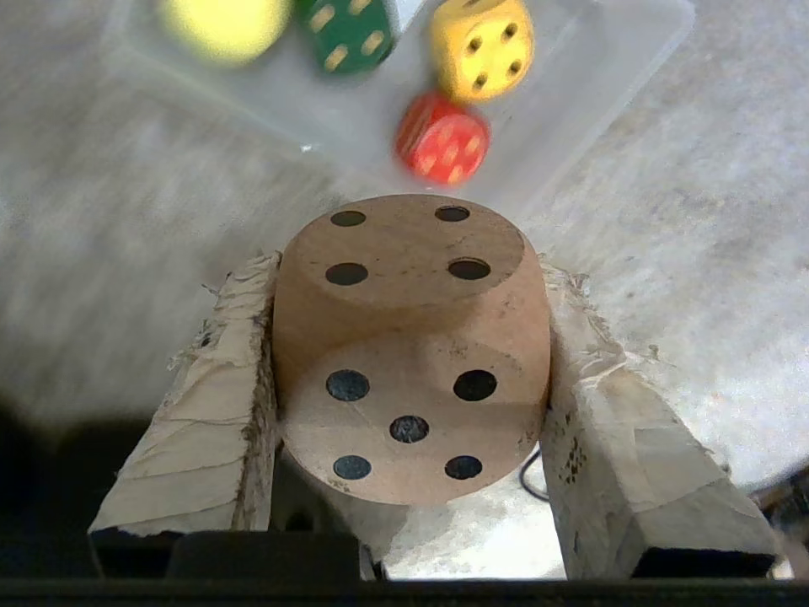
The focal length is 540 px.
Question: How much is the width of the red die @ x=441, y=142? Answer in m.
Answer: 0.060

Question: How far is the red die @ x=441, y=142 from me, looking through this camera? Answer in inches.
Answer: 13.3

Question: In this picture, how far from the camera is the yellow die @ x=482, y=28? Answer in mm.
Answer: 302

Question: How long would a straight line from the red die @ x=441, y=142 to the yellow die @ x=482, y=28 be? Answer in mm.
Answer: 67

